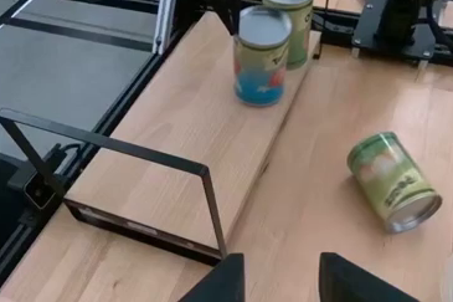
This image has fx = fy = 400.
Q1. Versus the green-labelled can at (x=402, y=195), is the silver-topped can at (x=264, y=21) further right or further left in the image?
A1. Left

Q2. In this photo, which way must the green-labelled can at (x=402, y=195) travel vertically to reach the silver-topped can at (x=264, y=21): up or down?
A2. Up

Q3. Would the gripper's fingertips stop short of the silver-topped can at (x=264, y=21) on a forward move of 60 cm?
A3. No

